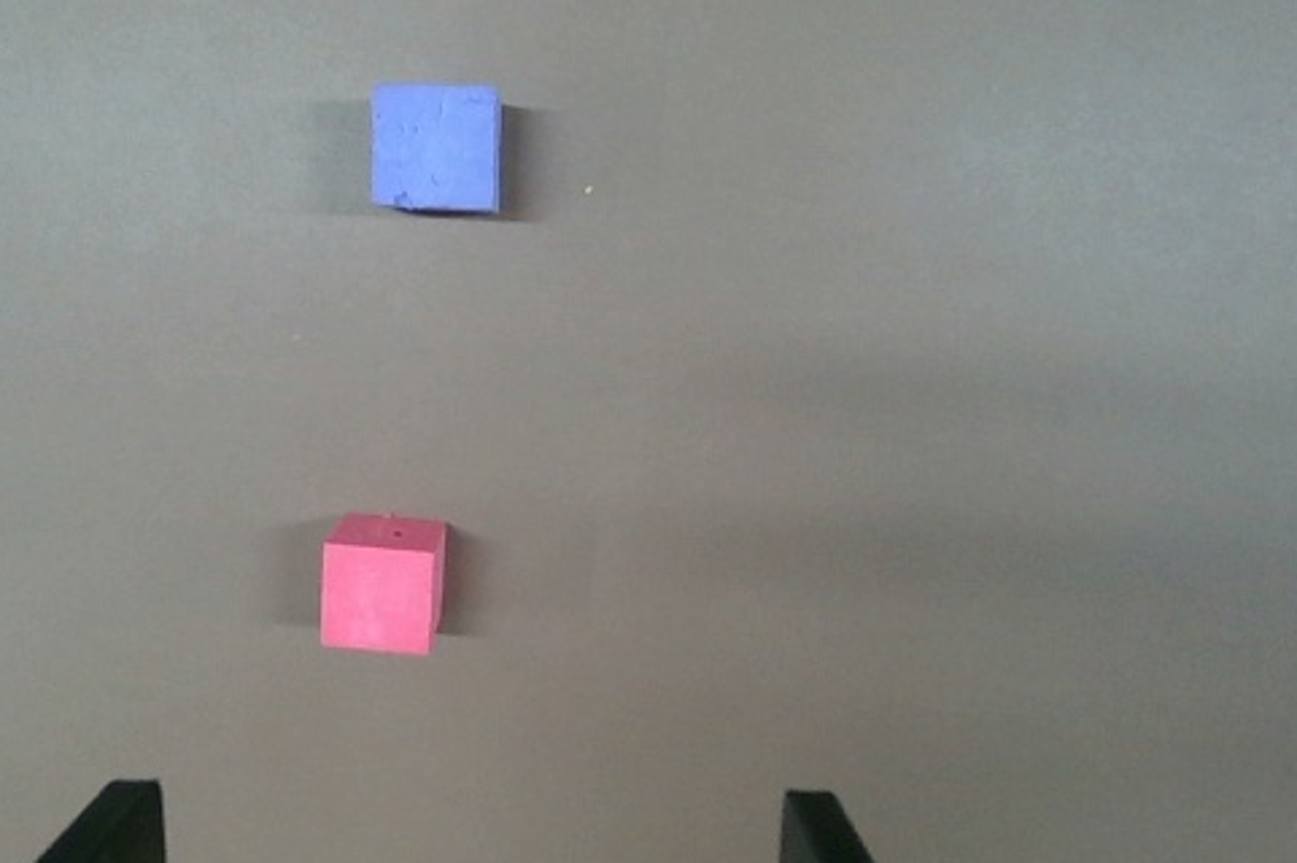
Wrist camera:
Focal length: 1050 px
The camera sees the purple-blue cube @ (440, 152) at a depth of 0.518 m.
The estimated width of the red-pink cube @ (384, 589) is 0.066 m.
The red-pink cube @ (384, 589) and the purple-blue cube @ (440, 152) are 0.231 m apart.
